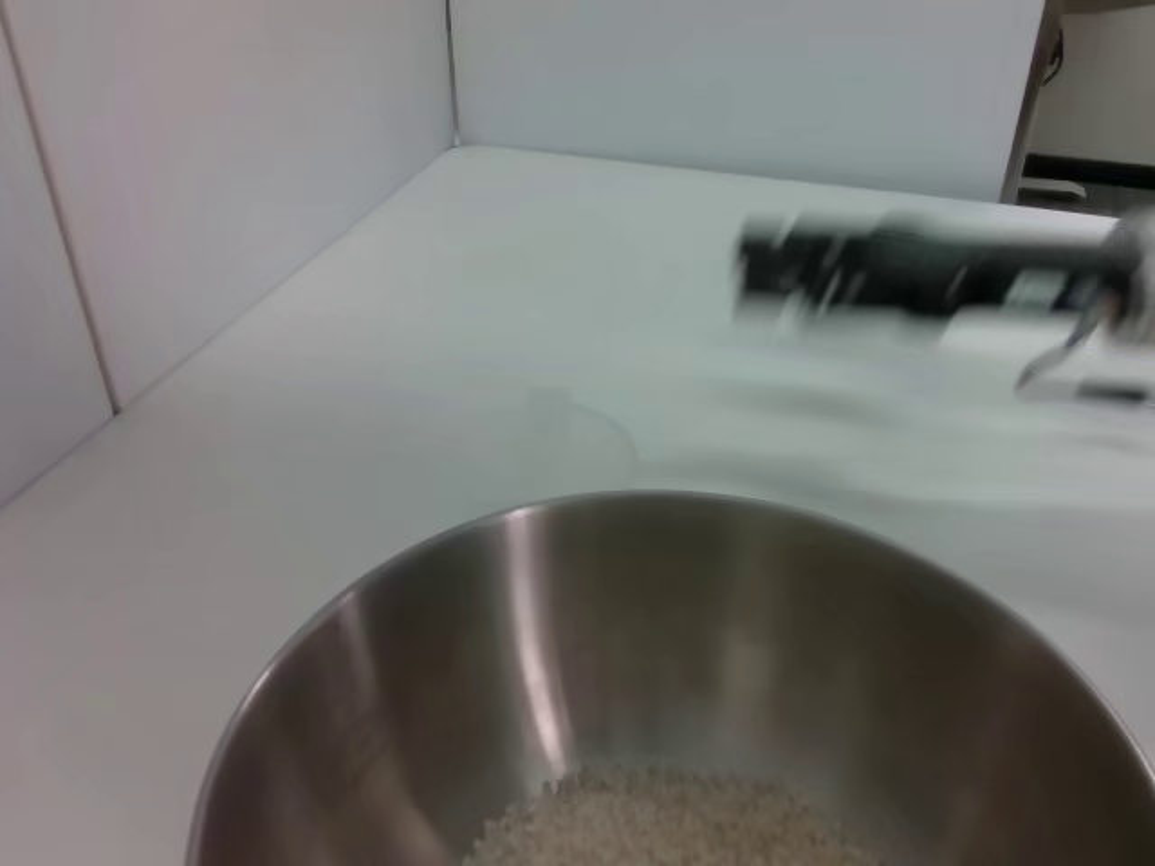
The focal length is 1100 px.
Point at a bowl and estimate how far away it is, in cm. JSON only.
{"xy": [683, 630], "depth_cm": 35.5}
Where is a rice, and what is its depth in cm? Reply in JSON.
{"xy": [610, 816], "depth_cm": 34.7}
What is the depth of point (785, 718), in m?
0.35
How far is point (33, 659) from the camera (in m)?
0.41
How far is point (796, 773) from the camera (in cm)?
35.0
